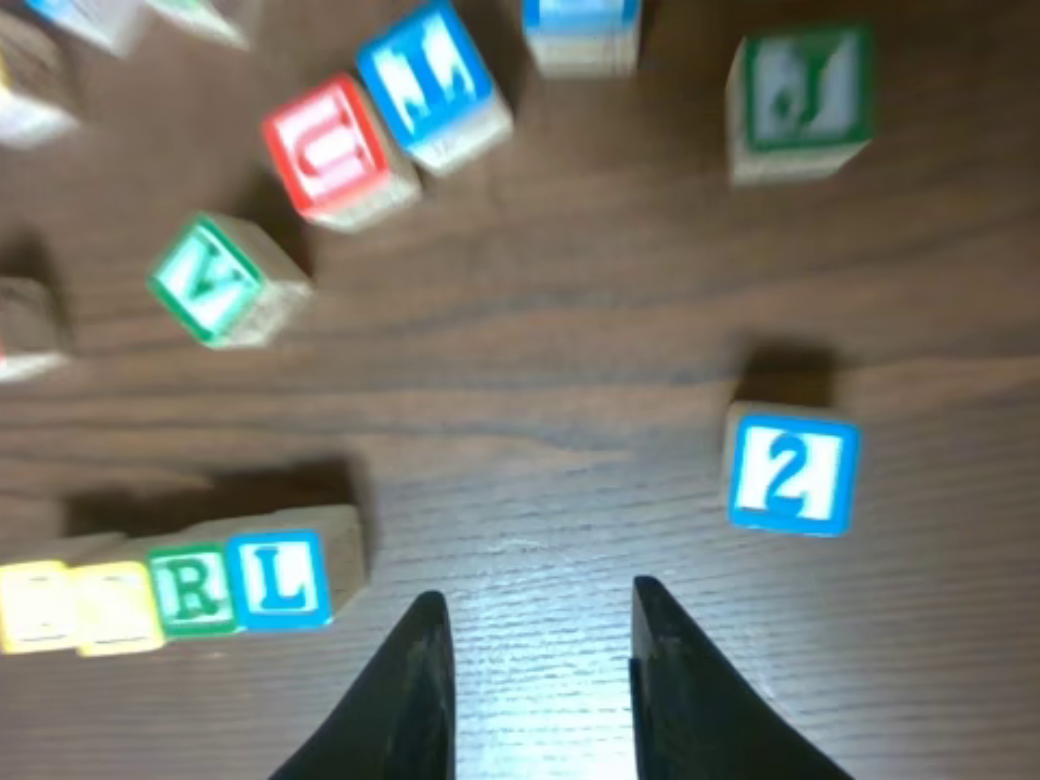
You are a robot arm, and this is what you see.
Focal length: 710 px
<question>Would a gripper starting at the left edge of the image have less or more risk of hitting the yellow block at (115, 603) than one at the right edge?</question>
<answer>more</answer>
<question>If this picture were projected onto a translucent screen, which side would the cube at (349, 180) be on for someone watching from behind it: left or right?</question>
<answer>right</answer>
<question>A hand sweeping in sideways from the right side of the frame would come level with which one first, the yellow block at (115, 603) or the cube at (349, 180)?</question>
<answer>the cube</answer>
